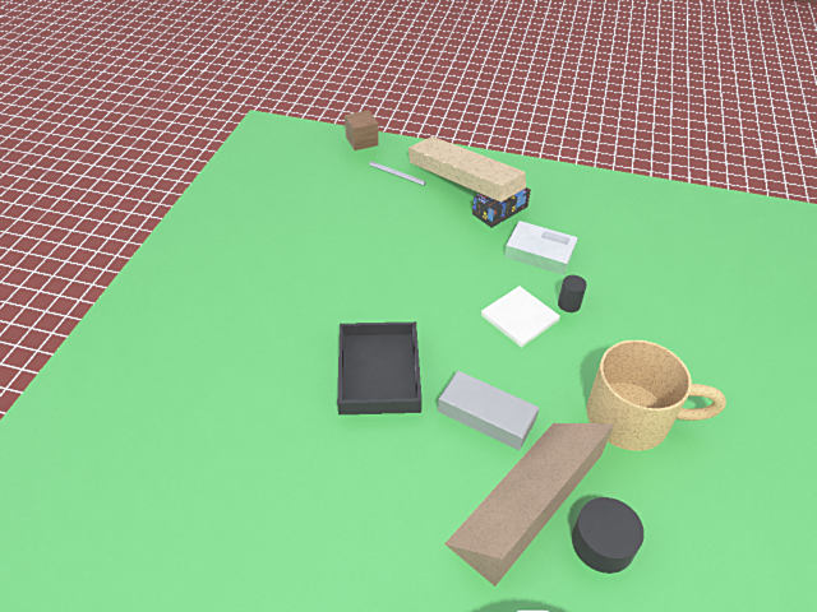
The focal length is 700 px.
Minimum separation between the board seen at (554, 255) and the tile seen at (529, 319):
42 mm
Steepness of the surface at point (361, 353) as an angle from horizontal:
0 degrees
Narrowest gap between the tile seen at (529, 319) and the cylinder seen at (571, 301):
13 mm
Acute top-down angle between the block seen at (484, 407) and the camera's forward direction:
61 degrees
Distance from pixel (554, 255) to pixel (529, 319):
89 mm
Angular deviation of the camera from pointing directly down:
43 degrees
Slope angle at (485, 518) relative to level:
44 degrees
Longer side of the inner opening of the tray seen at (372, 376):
86 mm
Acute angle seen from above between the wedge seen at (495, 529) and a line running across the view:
48 degrees
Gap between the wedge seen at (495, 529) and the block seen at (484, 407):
5 mm
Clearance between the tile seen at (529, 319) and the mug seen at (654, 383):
79 mm
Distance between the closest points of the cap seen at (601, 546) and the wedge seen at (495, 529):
17 mm
